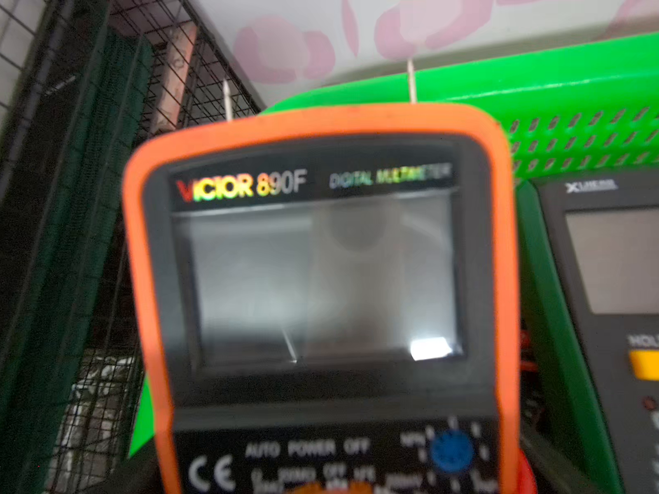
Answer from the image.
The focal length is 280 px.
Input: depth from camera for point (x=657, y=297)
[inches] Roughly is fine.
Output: approximately 3 in
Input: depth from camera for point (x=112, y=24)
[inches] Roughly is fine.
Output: approximately 7 in
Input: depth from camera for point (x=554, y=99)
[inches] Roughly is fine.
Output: approximately 4 in
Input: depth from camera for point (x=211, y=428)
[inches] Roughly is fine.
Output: approximately 2 in
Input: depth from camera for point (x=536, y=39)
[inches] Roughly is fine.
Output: approximately 7 in
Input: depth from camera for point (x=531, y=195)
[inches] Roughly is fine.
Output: approximately 4 in
